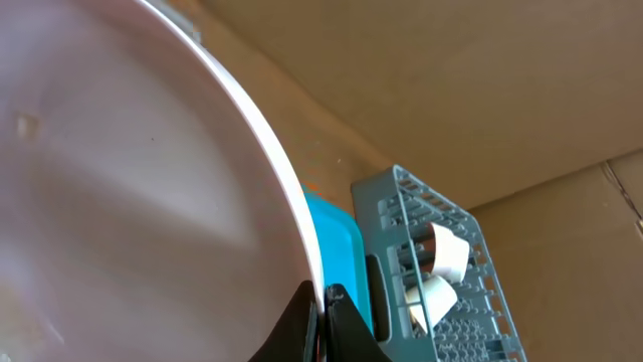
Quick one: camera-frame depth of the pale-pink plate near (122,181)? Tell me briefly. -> The camera is 0.13 m from the pale-pink plate near (122,181).
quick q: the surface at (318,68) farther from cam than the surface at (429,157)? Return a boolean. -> False
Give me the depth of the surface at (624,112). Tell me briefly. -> I'd say 0.81 m.
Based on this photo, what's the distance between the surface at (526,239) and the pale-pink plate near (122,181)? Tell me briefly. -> I get 1.20 m.
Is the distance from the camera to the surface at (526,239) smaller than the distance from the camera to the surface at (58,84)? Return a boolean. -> False
